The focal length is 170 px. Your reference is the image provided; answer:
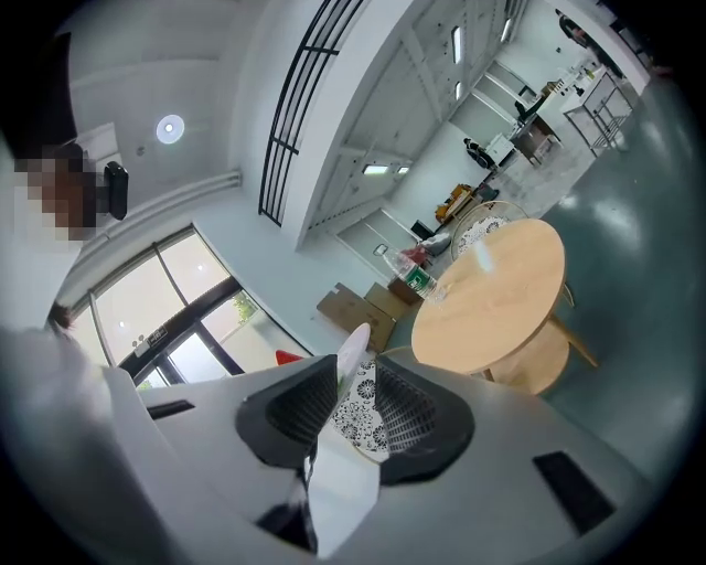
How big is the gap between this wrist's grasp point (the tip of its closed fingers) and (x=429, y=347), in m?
0.451

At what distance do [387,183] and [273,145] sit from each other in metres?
4.153

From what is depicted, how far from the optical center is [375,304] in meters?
3.178

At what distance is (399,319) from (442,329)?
8.805ft

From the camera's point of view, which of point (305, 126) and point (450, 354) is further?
point (305, 126)

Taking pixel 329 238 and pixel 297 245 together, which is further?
pixel 329 238

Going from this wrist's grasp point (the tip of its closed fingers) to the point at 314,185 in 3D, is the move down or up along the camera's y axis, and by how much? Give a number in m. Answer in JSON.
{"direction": "up", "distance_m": 1.297}

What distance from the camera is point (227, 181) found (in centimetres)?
289.5

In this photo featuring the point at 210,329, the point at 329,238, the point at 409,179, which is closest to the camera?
the point at 210,329

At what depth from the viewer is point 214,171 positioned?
2632mm

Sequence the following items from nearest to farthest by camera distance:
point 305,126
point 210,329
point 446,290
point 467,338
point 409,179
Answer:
point 467,338, point 446,290, point 305,126, point 210,329, point 409,179

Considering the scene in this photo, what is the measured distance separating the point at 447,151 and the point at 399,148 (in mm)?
1993

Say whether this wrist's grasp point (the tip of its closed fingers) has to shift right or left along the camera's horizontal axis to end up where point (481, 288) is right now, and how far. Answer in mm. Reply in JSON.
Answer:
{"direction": "right", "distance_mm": 376}

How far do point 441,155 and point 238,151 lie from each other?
5705 millimetres

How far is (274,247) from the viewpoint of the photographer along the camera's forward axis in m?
2.935

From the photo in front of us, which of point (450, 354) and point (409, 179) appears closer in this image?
point (450, 354)

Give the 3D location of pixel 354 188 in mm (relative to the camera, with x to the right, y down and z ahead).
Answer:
(24, -1698, 2970)

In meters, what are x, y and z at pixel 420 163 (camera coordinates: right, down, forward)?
(2.308, -3.871, 4.847)

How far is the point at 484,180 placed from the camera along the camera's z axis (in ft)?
13.486

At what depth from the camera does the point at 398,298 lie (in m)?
3.472

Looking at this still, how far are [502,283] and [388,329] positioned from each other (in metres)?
2.451

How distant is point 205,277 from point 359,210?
171.66 inches

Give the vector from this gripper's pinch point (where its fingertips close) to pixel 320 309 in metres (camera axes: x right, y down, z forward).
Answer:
(-0.495, 0.445, 2.382)

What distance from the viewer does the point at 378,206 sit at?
578.3 cm

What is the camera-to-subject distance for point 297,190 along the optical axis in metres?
2.237

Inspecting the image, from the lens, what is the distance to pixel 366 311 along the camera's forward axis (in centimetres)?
270.2

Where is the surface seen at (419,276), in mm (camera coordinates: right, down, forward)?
(244, -2, 590)
